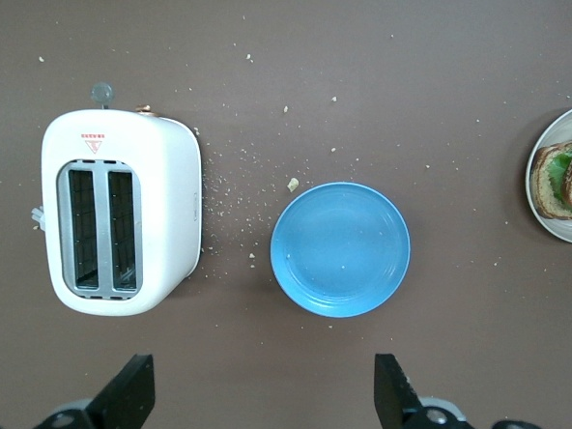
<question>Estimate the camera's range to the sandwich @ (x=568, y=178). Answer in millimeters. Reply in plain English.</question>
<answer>It's 475 mm away.</answer>
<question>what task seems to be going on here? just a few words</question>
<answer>making and plating a sandwich</answer>
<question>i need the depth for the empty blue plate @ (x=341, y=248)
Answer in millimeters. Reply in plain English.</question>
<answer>Depth: 548 mm.</answer>
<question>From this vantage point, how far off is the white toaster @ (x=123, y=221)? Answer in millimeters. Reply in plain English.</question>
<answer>416 mm.</answer>
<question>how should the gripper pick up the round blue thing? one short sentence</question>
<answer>grip it by the rim and keep it level as you lift.</answer>
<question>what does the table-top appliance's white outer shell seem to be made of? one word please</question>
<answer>plastic</answer>
